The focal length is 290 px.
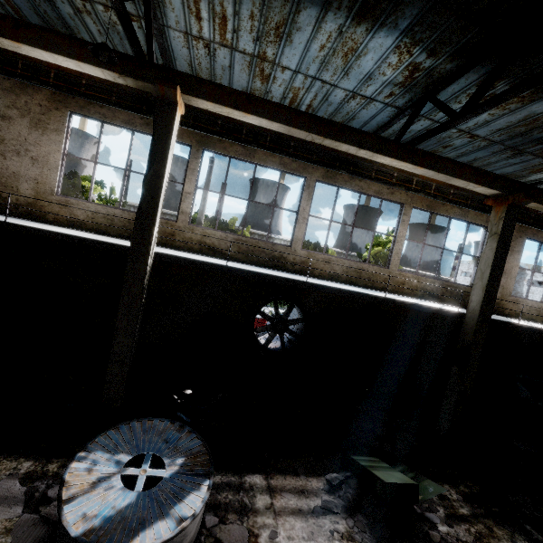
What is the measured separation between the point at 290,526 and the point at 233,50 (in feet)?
34.7

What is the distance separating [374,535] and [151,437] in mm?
4397

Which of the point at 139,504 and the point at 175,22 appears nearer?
the point at 139,504

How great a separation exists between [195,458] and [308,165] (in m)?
9.32

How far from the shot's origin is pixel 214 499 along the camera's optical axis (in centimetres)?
536

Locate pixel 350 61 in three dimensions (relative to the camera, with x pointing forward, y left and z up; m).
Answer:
(6.98, -1.92, 5.11)

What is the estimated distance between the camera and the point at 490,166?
35.5 feet

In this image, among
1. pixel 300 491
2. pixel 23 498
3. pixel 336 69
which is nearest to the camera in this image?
pixel 23 498

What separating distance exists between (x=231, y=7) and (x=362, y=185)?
6821 mm

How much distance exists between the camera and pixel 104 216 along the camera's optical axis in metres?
9.46

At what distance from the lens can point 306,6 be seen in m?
5.77

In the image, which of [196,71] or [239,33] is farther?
[196,71]

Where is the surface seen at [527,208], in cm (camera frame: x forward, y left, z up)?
(1231, -1096, 272)

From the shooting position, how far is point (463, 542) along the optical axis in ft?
18.2

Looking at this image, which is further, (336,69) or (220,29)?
(336,69)

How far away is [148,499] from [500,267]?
10.4 m

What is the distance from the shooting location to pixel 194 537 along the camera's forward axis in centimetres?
428

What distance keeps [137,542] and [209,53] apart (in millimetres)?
10134

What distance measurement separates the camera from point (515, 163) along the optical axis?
33.3 feet

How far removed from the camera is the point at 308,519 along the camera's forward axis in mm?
5336

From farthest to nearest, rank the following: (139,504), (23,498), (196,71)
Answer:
(196,71) > (23,498) > (139,504)

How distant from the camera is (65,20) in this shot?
7722mm

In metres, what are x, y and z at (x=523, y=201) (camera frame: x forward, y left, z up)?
(8.31, -7.29, 2.04)
